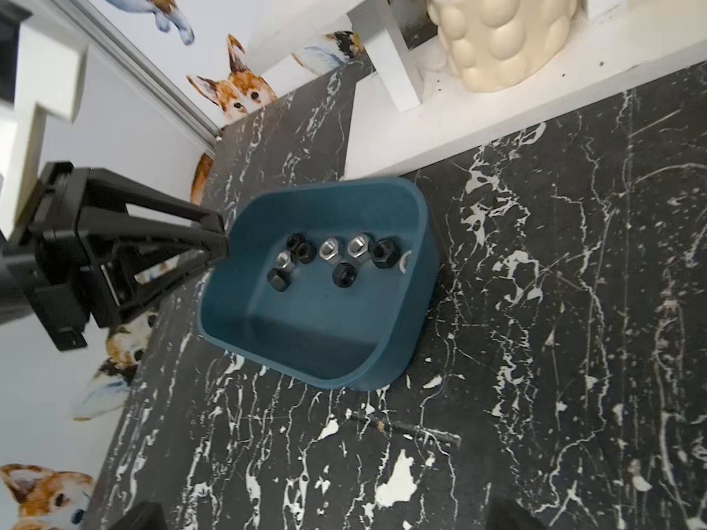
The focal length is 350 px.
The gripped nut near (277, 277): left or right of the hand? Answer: Left
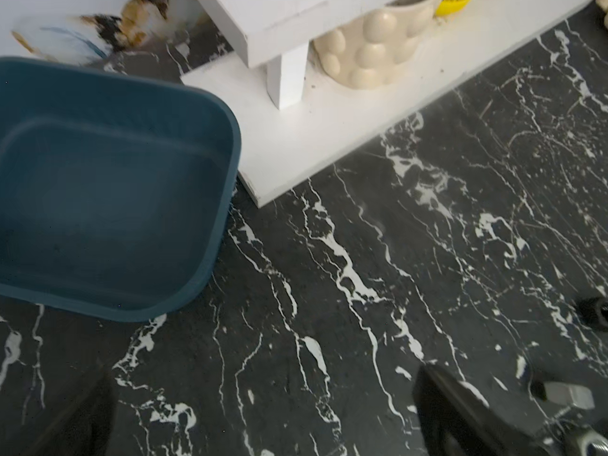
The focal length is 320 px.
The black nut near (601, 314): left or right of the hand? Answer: Right
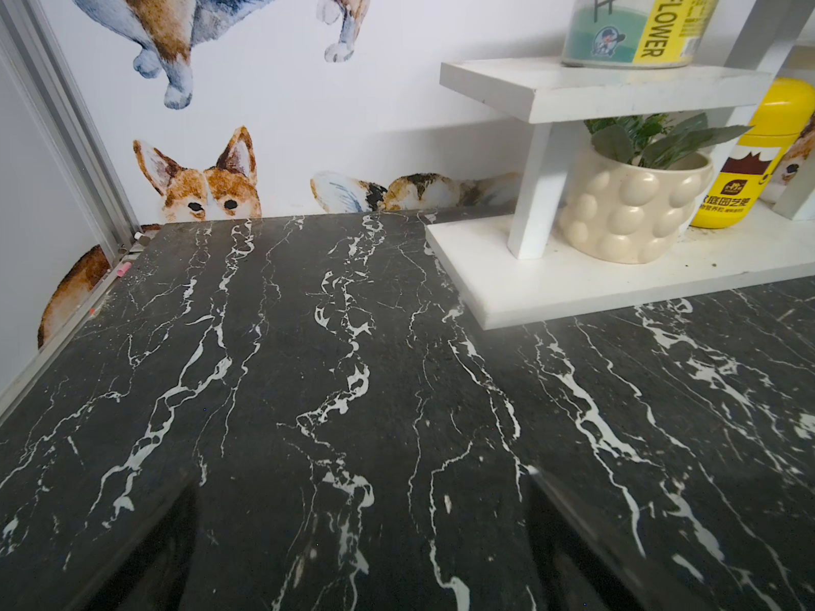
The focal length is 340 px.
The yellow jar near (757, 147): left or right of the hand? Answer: Right
